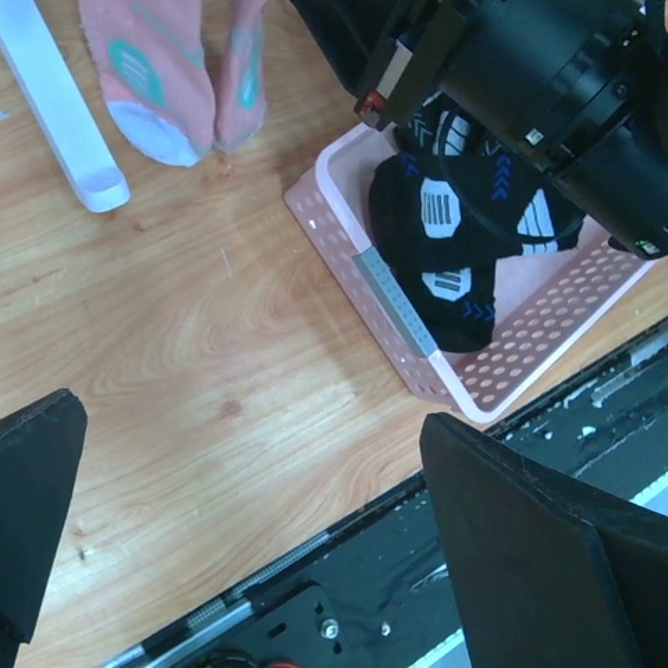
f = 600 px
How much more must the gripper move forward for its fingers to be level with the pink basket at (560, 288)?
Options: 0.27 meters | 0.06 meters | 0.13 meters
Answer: 0.27 meters
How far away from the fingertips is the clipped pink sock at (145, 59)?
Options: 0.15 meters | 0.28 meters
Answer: 0.28 meters
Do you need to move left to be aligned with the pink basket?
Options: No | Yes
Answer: No
